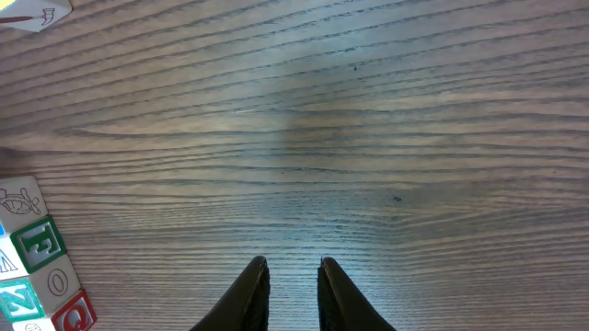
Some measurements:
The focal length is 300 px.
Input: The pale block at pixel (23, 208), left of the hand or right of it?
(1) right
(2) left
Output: (2) left
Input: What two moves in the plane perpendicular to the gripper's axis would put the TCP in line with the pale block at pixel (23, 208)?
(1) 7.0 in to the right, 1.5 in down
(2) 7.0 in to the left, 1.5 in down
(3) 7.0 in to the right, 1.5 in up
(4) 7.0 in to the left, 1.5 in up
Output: (2) 7.0 in to the left, 1.5 in down
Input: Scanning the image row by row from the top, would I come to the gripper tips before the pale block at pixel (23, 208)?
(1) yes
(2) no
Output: (2) no
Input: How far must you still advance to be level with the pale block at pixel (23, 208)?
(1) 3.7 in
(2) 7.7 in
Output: (1) 3.7 in
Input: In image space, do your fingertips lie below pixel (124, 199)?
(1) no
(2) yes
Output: (2) yes
